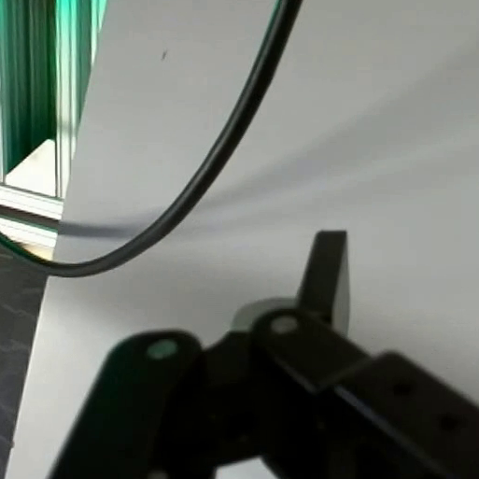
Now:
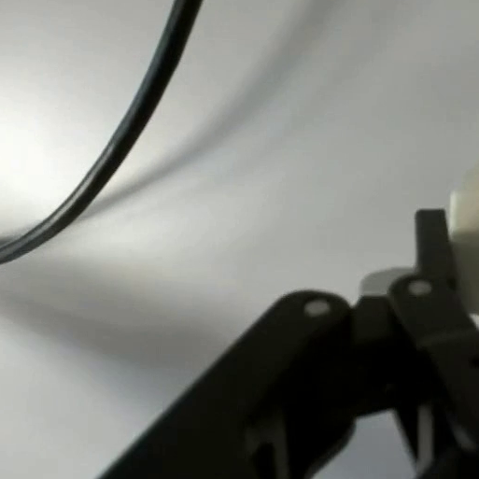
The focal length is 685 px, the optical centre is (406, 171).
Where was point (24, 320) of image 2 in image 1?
[135, 322]
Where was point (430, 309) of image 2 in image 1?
on the gripper
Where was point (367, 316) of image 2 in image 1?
on the gripper
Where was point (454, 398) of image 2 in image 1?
on the gripper
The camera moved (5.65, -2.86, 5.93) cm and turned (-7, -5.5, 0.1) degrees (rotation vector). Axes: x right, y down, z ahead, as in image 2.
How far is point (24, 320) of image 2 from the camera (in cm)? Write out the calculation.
Match in image 1: (135, 322)
Lens distortion: small
With the camera's turn undone = (135, 322) rotated by (7, 5.5, -0.1) degrees = (213, 233)
Parallax in x = 213 - 24 = 189 px
Pixels from centre = 213 - 406 = -193 px
Depth = (focal length · move right - pixels from centre · move ahead) / parallax = (685 · 5.65 - (-193) · 5.93) / 189 = (3870.25 - (-1144.49)) / 189 = 5014.74 / 189 = 26.5 cm
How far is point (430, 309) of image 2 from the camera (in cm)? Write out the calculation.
Match in image 1: it moves with the camera, so can't triangulate
Depth by eye ≈ 11.9 cm
